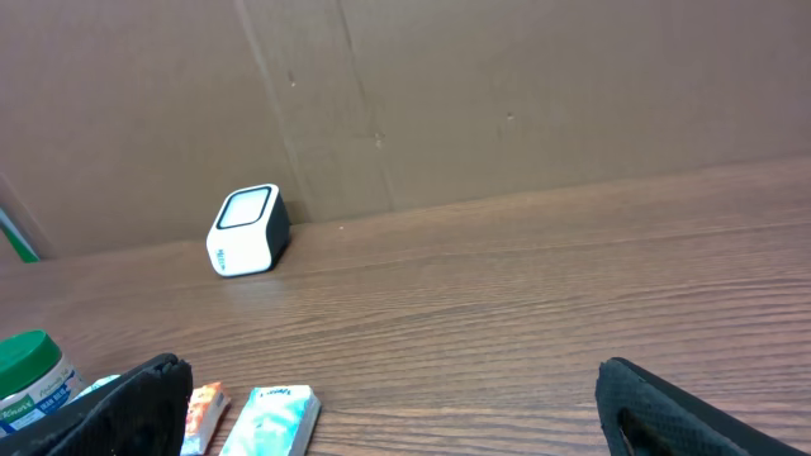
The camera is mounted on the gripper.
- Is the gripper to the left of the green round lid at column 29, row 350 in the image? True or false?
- False.
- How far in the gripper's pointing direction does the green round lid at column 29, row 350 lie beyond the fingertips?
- Close to 16.7cm.
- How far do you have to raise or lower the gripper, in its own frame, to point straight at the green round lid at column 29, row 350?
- Go 14.2cm down.
